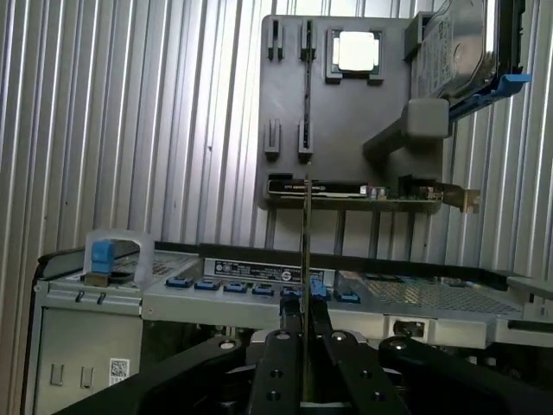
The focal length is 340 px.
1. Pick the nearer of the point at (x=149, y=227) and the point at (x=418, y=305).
point at (x=418, y=305)
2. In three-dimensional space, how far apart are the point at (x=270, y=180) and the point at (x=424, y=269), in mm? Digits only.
196
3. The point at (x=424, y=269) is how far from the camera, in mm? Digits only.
371
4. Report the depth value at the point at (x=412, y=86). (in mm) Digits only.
362
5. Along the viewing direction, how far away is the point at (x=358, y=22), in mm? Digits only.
375
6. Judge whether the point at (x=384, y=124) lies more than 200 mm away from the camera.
Yep.
